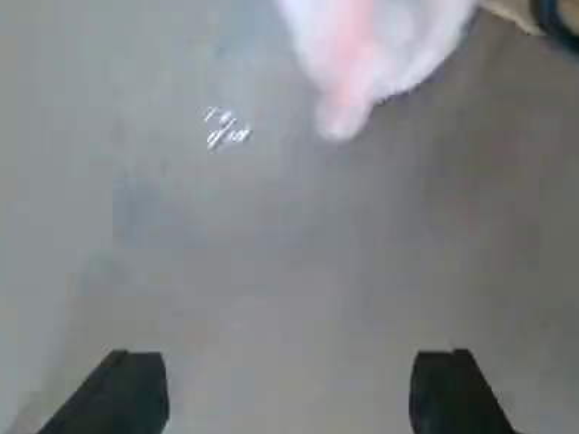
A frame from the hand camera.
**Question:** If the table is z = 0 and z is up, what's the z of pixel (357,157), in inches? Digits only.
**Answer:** 0.0

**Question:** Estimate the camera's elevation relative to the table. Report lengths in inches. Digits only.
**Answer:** 18.0

